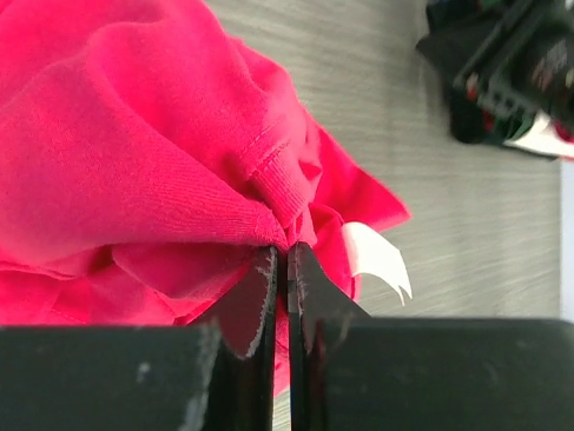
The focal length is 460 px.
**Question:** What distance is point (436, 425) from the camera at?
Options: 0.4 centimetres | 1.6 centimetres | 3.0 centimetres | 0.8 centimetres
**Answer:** 3.0 centimetres

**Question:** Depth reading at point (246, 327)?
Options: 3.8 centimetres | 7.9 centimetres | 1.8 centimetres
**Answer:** 7.9 centimetres

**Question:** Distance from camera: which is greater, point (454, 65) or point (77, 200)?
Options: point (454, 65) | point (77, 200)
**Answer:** point (454, 65)

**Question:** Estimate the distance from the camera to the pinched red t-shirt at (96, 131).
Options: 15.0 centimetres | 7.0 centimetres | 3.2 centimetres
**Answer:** 15.0 centimetres

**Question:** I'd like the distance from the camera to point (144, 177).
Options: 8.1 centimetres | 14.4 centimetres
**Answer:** 14.4 centimetres

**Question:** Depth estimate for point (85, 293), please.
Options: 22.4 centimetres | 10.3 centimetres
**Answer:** 22.4 centimetres

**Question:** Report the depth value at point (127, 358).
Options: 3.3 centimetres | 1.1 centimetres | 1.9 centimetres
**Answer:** 3.3 centimetres

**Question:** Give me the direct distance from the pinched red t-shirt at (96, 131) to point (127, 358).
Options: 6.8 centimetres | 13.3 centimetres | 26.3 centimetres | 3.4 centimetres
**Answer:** 13.3 centimetres

